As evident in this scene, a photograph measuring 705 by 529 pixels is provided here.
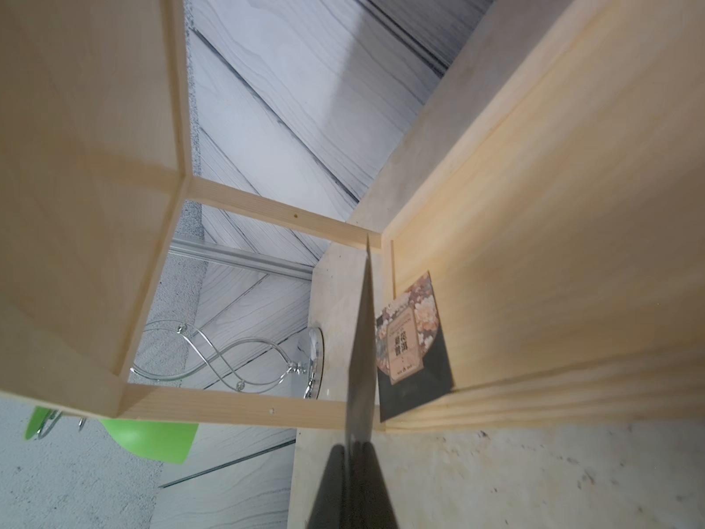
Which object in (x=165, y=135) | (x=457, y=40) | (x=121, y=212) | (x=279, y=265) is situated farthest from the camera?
(x=279, y=265)

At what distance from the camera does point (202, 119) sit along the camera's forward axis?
16.70 inches

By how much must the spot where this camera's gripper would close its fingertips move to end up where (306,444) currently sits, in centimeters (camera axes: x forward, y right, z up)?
(38.9, -7.8, -22.5)

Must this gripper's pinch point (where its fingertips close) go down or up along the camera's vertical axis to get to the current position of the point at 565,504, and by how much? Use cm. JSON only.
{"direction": "down", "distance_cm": 4.4}

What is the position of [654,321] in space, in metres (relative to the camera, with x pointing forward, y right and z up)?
(0.098, 0.101, -0.018)

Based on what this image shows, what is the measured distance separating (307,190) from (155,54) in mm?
365

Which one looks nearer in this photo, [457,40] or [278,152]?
[457,40]

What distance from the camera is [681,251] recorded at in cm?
9.6

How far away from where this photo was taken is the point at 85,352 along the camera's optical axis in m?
0.13

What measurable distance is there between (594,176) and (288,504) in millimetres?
668

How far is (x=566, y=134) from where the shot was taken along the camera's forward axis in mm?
144

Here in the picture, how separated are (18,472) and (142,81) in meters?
0.65

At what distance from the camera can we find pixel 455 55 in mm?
321

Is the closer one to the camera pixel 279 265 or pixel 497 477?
pixel 497 477

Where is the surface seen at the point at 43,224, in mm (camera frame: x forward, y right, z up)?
(95, -98, 12)

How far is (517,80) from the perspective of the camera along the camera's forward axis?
180mm

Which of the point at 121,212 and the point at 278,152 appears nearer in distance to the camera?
the point at 121,212

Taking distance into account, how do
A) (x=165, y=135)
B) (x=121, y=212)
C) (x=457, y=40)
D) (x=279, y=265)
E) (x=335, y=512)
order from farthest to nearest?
(x=279, y=265) → (x=457, y=40) → (x=165, y=135) → (x=121, y=212) → (x=335, y=512)

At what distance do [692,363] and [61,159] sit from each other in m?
0.21

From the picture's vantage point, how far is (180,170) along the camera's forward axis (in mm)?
229

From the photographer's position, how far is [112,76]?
4.84 inches

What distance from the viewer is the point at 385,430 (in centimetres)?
23.1

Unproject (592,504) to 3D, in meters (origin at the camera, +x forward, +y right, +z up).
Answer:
(0.118, 0.100, -0.093)

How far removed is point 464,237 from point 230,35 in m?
0.33

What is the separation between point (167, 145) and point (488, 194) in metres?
0.20

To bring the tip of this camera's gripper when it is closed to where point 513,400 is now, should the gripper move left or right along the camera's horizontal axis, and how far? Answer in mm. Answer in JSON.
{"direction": "right", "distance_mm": 76}

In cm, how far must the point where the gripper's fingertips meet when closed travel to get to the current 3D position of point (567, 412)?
8.8
